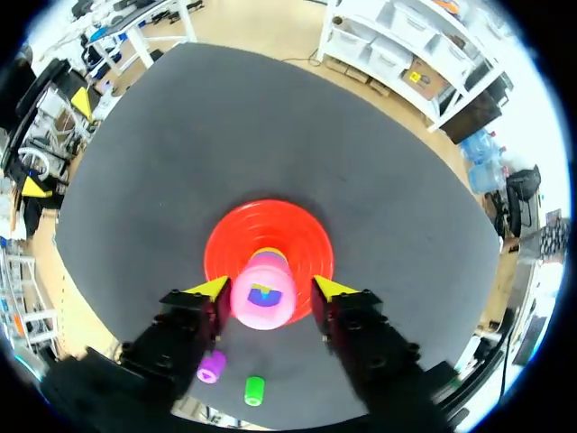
Q1. Looking at this photo, what's the depth of pixel x=327, y=232? Use metres. A rough figure will do.
A1. around 0.26 meters

Q2. What depth does the camera see the pink cylinder at x=261, y=300 at? Use metres. A rough figure will do.
A2. around 0.10 meters

